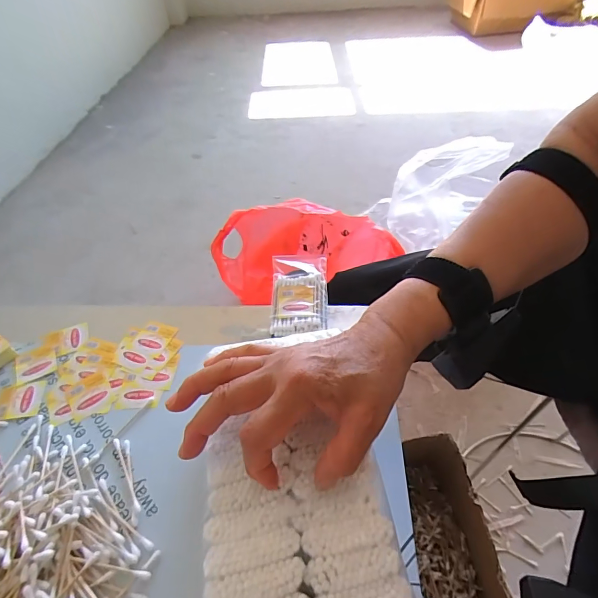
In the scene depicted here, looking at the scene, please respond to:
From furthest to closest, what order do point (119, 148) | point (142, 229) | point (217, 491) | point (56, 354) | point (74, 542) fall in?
point (119, 148) → point (142, 229) → point (56, 354) → point (74, 542) → point (217, 491)

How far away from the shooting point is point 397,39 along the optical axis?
218.5 cm

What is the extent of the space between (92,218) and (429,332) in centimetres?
139.5

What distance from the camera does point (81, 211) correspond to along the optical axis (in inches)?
55.20

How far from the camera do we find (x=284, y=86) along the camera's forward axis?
2.095m

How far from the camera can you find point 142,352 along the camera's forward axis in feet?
1.348

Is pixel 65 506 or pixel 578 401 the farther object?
pixel 578 401

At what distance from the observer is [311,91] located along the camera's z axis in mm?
2161

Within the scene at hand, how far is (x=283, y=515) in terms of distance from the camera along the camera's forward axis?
0.239 metres

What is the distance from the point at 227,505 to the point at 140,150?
5.753ft

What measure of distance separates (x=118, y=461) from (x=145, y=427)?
34 millimetres

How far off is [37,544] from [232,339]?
0.229m

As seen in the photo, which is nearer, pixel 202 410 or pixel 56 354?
pixel 202 410

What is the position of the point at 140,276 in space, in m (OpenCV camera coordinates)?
(-0.487, -0.070, 1.182)

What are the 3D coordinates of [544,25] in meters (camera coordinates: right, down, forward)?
(1.328, -1.483, 2.081)

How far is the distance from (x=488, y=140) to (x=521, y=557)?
2.609ft

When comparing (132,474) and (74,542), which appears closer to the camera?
(74,542)

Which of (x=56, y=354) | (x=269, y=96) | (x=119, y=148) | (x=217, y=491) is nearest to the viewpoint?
(x=217, y=491)

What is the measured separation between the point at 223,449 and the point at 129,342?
0.210 metres

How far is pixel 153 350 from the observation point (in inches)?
16.23

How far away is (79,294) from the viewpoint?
1.125m

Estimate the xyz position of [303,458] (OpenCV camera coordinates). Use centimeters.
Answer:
(0.3, 10.9, 26.3)

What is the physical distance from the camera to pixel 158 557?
28.5 centimetres
